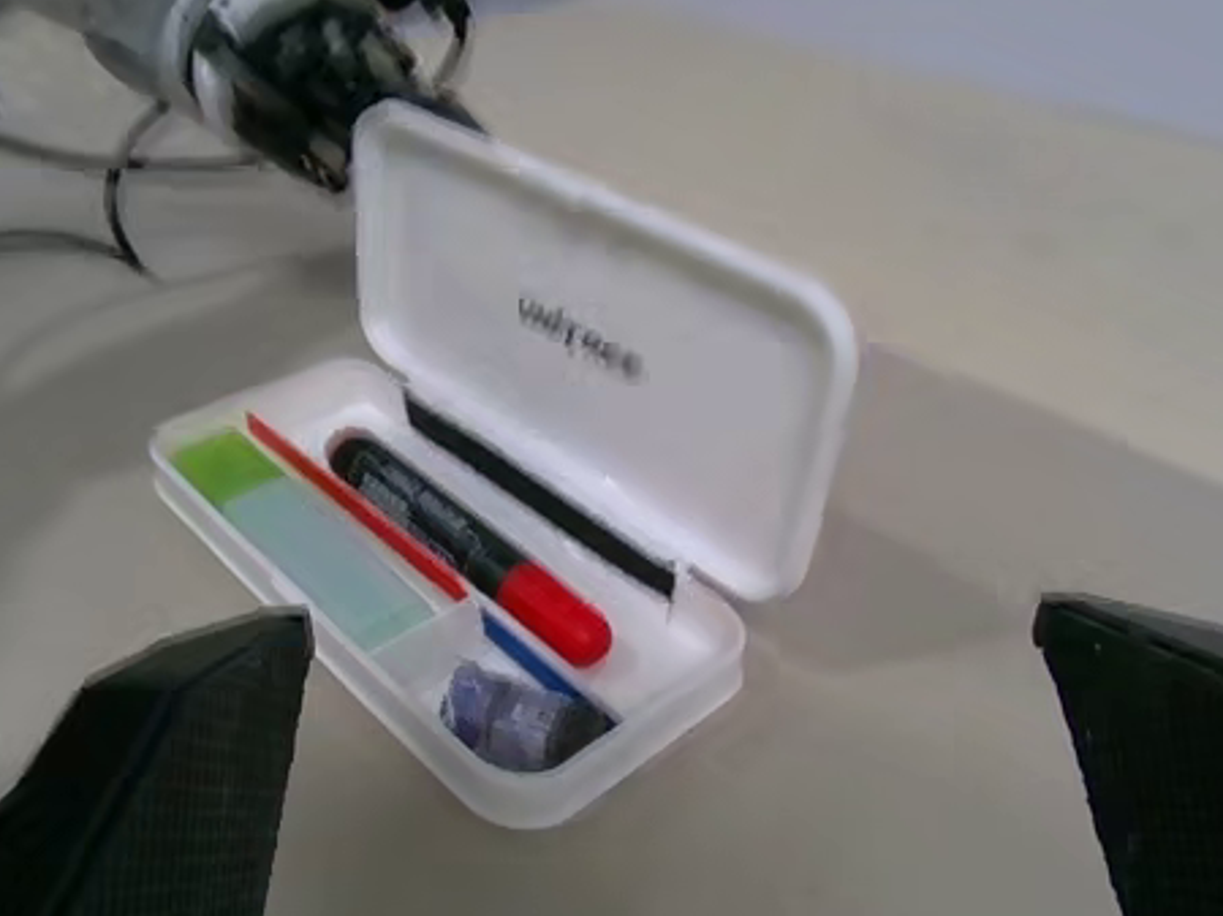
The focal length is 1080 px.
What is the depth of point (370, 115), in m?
0.35
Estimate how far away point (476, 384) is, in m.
0.36
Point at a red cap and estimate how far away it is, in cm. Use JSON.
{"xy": [531, 593], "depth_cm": 29.8}
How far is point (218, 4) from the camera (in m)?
0.37
